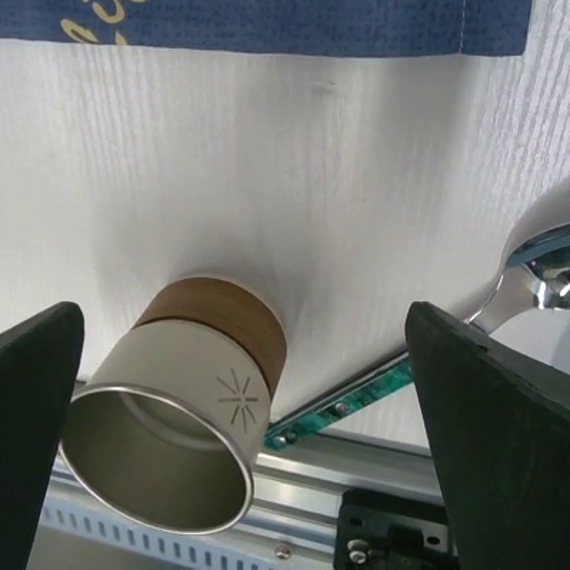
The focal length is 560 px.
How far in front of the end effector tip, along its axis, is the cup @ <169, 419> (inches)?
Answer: 0.7 in
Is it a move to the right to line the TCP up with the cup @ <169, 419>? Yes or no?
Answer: no
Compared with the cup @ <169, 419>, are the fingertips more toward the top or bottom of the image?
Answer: top
